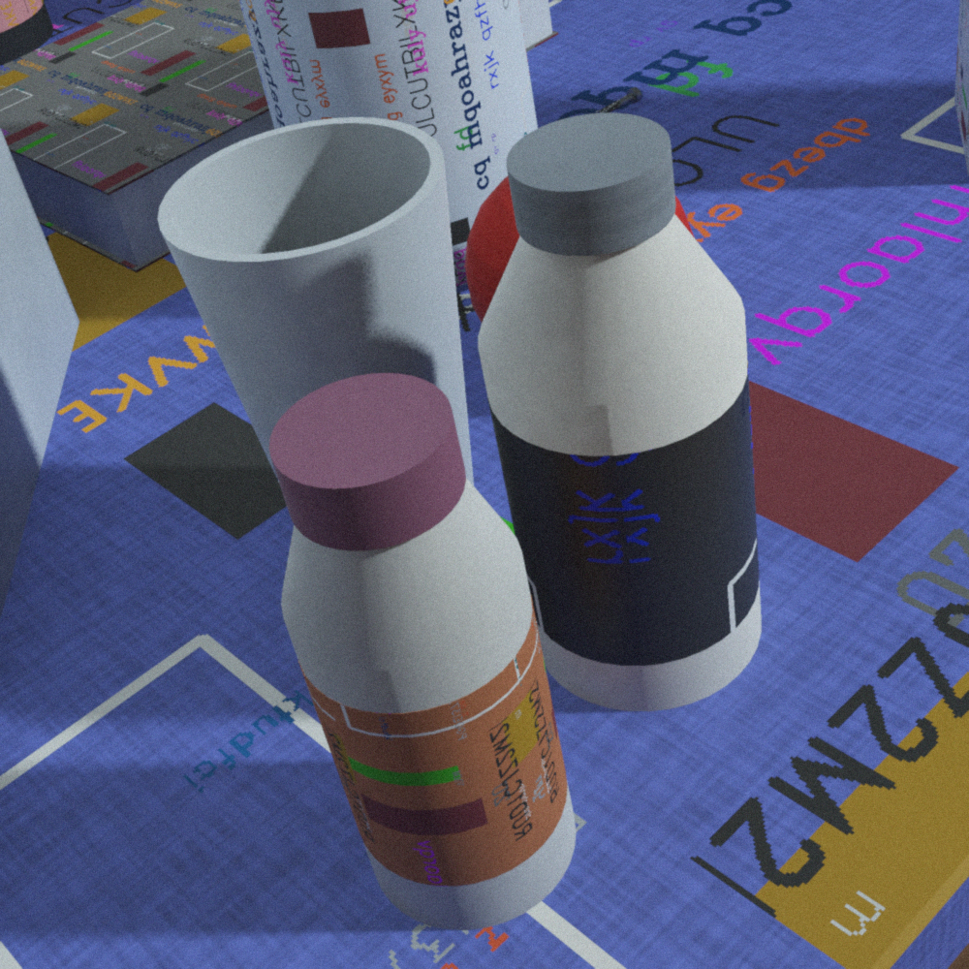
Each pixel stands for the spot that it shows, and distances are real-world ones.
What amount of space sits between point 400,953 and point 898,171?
1.056 feet

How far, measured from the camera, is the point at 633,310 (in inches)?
10.09

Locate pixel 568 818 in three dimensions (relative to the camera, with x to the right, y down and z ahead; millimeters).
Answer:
(17, 67, 282)

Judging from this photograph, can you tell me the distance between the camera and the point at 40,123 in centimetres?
54.7

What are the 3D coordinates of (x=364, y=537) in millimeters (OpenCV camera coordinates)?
(-19, 8, 221)

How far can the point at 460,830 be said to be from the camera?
0.26 meters

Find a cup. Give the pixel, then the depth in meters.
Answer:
(327, 288), 0.295 meters

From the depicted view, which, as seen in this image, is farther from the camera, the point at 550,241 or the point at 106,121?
the point at 106,121

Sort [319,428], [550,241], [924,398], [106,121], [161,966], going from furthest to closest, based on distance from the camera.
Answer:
[106,121], [924,398], [161,966], [550,241], [319,428]

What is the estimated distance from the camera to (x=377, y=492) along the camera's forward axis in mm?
215

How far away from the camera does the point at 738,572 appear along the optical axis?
0.983 ft

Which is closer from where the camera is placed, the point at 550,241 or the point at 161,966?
the point at 550,241

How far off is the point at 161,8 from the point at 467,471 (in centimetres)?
36.7

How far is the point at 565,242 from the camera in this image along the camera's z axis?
25.2cm

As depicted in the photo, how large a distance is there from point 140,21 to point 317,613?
1.516 feet

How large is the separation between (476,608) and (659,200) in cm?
8.1

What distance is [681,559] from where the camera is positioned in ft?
0.94

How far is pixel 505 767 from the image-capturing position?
0.830ft
